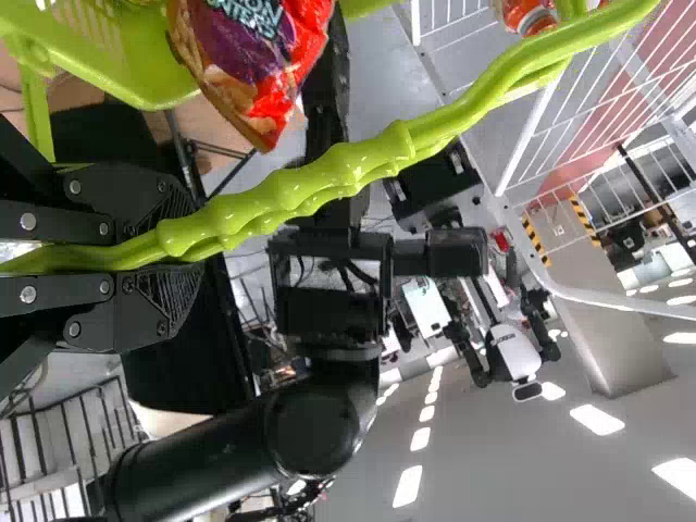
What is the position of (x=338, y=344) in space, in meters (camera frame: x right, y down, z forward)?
(-0.007, 0.072, 0.352)

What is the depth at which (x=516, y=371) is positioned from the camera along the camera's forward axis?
2.45 metres

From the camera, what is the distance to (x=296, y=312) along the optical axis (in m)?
0.35

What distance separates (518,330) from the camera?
100.44 inches

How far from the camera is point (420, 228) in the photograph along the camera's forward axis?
2.88 metres

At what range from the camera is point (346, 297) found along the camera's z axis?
34.3 cm

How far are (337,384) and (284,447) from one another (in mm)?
62

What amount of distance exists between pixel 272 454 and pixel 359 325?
0.379 ft

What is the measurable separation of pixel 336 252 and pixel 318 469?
162 millimetres

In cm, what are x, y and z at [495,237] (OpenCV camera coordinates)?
(209.1, -27.1, 602.8)

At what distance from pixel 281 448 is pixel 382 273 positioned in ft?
0.50

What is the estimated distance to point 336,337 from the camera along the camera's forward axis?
35.2 cm

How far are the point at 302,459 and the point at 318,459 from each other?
0.037 ft

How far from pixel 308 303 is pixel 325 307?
0.048 feet

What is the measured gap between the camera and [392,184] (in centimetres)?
277.8

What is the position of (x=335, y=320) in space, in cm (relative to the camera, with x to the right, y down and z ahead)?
(-1.0, 5.2, 34.9)

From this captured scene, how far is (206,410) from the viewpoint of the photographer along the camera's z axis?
102.5 centimetres

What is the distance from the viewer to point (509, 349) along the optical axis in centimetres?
250.1
